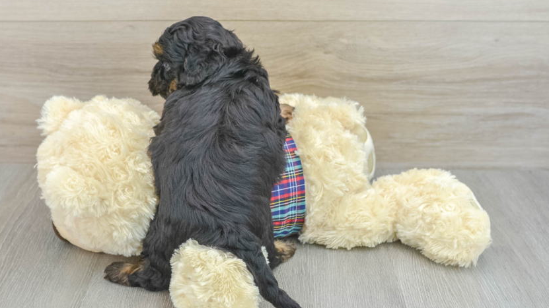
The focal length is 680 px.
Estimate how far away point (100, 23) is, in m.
0.851
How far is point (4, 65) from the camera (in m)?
0.889
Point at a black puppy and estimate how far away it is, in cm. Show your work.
Pixel: (212, 157)
Edges: (210, 18), (263, 297)
Size in the image = sqrt((263 - 210)**2 + (297 - 18)**2) = 284 px
Real size ~ 27.4 cm
Depth = focal length * real size / size in the image = 680 * 27.4 / 284 = 65.6 cm
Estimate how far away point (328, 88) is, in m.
0.868
